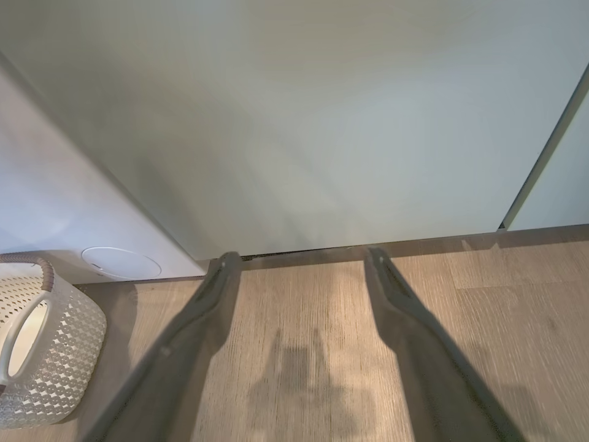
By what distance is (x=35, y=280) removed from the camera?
465mm

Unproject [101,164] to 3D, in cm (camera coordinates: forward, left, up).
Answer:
(27.3, 17.5, 5.2)

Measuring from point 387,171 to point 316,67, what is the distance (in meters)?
0.119

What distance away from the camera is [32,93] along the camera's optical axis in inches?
8.37

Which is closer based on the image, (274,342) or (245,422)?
(245,422)

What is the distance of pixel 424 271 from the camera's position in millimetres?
432

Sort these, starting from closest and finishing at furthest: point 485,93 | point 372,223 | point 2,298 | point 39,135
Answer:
point 485,93
point 39,135
point 372,223
point 2,298

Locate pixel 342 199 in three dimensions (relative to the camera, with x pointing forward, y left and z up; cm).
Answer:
(30.8, -4.9, 2.2)

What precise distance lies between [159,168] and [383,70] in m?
0.204

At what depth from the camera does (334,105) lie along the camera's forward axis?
0.720 feet

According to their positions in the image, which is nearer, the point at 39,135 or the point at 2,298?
the point at 39,135

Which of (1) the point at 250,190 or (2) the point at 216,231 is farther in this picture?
(2) the point at 216,231

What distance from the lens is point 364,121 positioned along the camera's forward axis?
0.230m

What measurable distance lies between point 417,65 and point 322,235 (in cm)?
21.4

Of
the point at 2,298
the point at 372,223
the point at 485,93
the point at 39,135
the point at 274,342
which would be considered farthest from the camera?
the point at 2,298

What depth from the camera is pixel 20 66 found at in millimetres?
196

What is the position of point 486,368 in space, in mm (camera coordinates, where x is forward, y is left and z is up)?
(345, -228, -176)

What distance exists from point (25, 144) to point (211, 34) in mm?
201

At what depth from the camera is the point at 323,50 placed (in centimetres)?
18.8

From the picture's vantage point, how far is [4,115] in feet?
0.750

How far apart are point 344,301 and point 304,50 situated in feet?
1.099

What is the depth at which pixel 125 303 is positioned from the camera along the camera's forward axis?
503 mm

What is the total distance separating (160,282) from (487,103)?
20.22 inches
